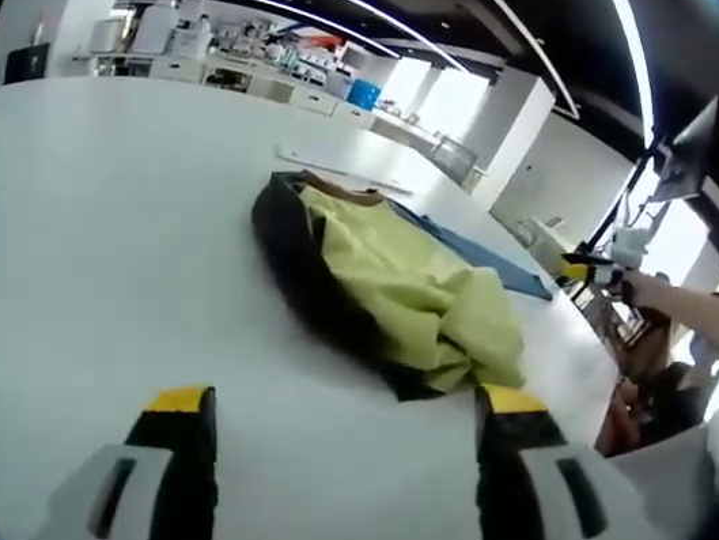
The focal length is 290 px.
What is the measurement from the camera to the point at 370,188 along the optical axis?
49.9cm

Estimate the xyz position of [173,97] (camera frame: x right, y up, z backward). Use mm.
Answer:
(-458, 436, -504)

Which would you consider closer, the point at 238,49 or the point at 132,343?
the point at 132,343

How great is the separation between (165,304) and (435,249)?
0.348 metres

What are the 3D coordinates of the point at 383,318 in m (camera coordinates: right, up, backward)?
(0.017, -0.033, -0.192)

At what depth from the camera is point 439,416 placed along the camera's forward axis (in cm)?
19.1

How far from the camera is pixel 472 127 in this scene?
3.939 metres

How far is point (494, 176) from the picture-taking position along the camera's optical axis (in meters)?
3.952

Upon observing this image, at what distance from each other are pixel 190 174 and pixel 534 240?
9.864 feet

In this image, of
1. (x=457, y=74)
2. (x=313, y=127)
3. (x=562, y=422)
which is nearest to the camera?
(x=562, y=422)

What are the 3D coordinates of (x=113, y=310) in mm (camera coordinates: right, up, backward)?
(-159, -27, -133)

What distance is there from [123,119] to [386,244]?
0.513m

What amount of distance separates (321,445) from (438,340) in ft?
0.376

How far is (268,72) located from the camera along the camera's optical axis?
2025 millimetres

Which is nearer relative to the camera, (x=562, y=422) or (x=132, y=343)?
(x=132, y=343)

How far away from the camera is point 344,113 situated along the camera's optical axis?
87.90 inches

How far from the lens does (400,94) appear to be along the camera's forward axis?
5810 millimetres

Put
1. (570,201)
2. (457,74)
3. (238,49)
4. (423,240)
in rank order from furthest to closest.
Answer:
(457,74) → (238,49) → (570,201) → (423,240)

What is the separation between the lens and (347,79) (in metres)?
2.346

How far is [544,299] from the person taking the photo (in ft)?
1.722

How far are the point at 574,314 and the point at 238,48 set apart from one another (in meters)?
6.584

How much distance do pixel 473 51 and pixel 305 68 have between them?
3469 millimetres
